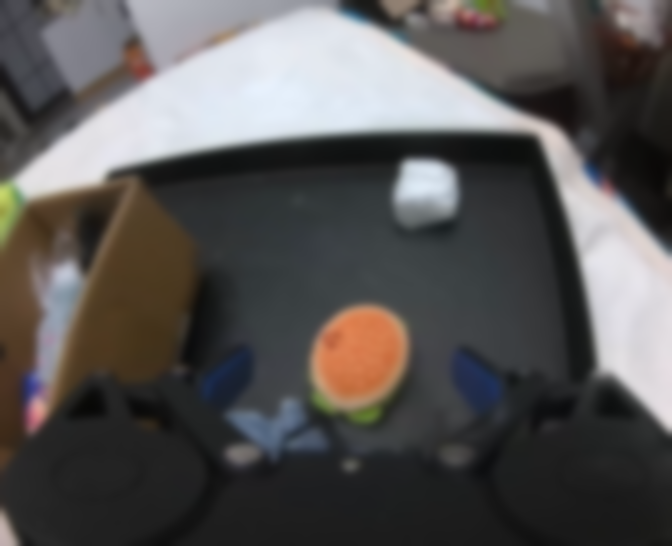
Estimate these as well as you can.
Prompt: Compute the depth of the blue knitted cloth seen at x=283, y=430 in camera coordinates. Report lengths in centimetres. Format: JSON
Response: {"value_cm": 18.0}

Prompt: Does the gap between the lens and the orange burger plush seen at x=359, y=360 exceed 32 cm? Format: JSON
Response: {"value": false}

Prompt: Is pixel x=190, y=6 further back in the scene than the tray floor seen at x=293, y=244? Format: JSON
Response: {"value": true}

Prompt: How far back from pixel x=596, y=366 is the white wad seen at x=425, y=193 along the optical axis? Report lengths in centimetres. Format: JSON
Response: {"value_cm": 8.4}

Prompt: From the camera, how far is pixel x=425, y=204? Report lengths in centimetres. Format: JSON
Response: {"value_cm": 23.0}

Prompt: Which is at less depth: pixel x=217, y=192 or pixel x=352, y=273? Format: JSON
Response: {"value": "pixel x=352, y=273"}

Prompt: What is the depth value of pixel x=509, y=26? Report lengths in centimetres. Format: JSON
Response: {"value_cm": 50.7}

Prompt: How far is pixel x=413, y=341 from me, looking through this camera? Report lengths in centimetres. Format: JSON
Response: {"value_cm": 20.8}

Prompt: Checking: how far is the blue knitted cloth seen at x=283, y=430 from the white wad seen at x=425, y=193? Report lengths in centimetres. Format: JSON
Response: {"value_cm": 17.0}

